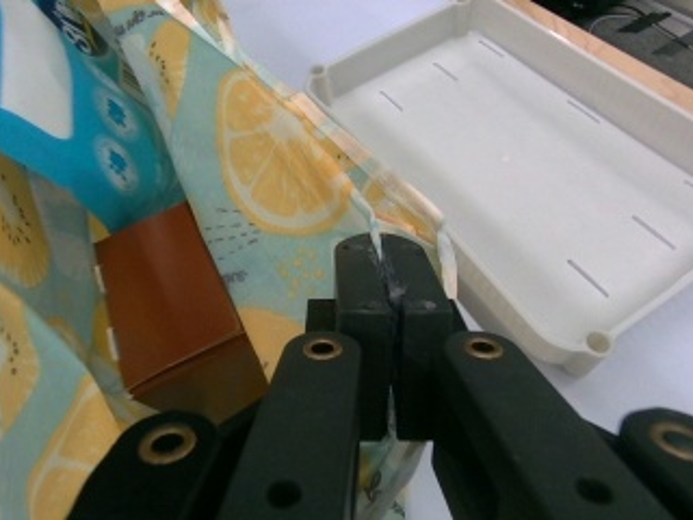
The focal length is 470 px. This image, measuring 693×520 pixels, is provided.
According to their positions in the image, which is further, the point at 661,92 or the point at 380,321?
the point at 661,92

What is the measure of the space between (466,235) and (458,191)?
1.63 inches

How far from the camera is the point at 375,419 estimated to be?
8.1cm

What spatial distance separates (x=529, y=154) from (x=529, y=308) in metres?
0.140

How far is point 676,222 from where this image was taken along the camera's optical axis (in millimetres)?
332

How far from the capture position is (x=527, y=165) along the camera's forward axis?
0.376 m

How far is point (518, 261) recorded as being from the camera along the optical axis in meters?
0.332

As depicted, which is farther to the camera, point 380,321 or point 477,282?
point 477,282

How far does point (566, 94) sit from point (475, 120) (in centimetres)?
8.5

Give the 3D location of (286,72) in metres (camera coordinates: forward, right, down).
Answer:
(0.479, -0.061, -0.191)

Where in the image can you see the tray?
(581, 185)

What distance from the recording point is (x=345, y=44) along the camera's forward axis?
49.3cm

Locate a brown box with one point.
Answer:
(174, 310)

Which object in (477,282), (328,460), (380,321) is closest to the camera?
(328,460)

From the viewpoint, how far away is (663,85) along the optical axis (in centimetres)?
43.7

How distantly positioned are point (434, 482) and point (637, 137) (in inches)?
12.22

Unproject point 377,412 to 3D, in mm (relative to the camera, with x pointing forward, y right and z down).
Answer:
(80, 5, 26)

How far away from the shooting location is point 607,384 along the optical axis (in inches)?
11.16

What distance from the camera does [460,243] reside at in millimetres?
307
